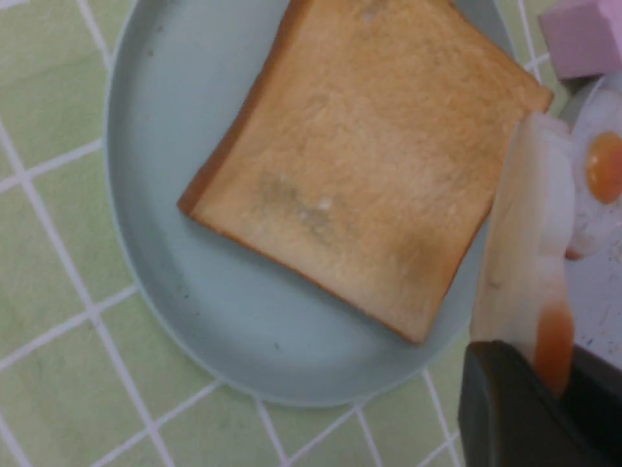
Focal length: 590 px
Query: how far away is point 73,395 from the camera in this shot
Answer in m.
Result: 0.198 meters
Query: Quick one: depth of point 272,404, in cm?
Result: 24.2 centimeters
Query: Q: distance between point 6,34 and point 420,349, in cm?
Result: 20.1 centimeters
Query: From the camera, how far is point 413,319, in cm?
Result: 22.8 centimeters
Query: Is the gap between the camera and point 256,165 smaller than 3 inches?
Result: no
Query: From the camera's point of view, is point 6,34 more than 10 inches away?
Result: no
